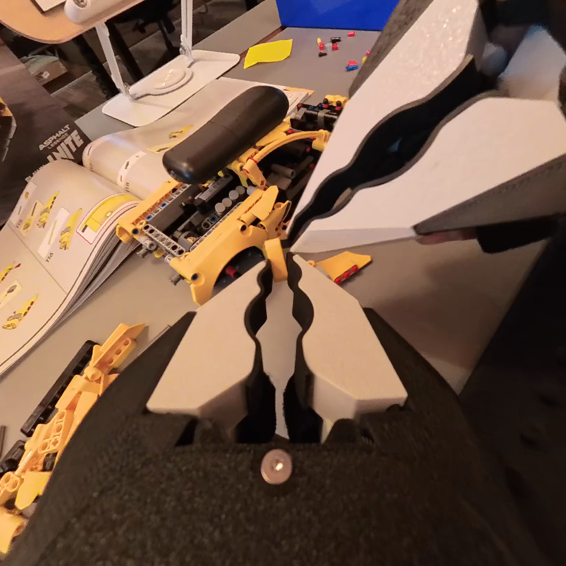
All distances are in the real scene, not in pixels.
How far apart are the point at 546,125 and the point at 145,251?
9.34 inches

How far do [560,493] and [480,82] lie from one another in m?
0.159

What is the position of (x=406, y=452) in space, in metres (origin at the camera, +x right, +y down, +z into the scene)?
(0.026, 0.036, 0.055)

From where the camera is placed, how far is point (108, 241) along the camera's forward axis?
0.782 ft

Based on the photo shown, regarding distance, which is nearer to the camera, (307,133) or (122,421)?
(122,421)

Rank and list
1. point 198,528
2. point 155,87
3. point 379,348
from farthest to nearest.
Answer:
point 155,87, point 379,348, point 198,528

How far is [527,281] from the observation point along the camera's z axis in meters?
0.163

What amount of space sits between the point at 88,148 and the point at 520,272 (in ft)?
1.552

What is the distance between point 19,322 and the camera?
244 mm

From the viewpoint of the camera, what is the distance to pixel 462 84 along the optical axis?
82 mm

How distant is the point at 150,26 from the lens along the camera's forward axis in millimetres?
1950

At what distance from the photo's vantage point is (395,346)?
8.0 cm

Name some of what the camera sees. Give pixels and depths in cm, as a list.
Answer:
- open instruction booklet [36,274]: 26.6 cm
- black oblong case [224,135]: 18.3 cm

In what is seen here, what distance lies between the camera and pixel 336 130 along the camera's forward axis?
107 mm

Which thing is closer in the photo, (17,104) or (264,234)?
(264,234)

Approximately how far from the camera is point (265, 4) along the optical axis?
58.6cm

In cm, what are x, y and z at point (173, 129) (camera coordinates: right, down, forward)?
(-15.2, -21.4, 36.8)

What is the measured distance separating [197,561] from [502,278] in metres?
0.214
